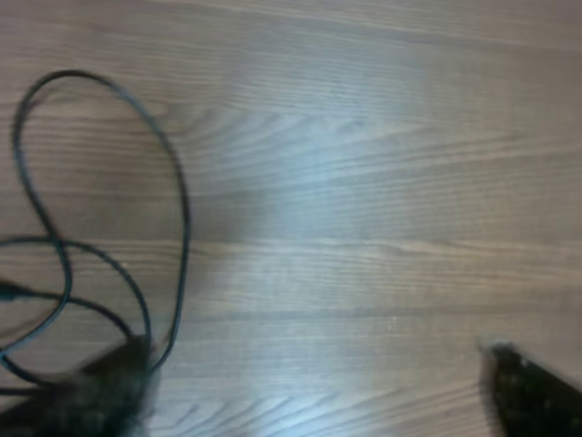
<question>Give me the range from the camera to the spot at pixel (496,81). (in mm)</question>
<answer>It's 404 millimetres away.</answer>
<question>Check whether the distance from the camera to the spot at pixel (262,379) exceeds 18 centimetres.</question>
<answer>yes</answer>
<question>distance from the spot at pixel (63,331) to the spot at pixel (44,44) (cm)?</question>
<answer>About 24.8 centimetres apart.</answer>
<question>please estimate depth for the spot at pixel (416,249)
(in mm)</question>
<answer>That's 410 millimetres.</answer>
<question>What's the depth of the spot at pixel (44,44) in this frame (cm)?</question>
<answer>About 34.5 centimetres.</answer>
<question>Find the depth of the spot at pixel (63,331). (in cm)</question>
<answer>Somewhere near 36.9 centimetres.</answer>
